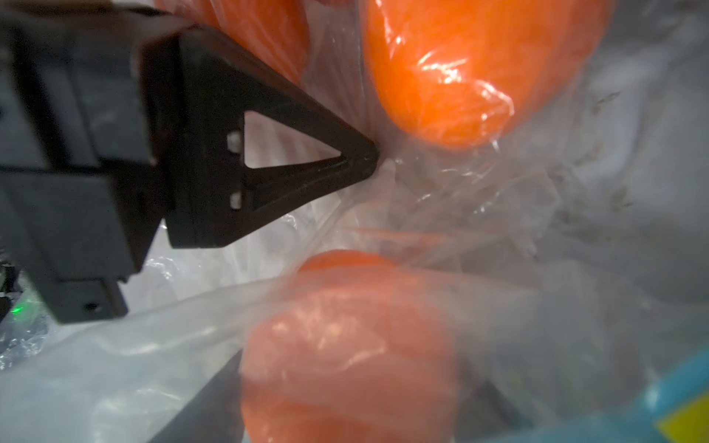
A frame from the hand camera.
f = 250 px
<question>Looking at this frame, how far are the fingertips from the orange at pixel [469, 63] (m)?</question>
<answer>0.097</answer>
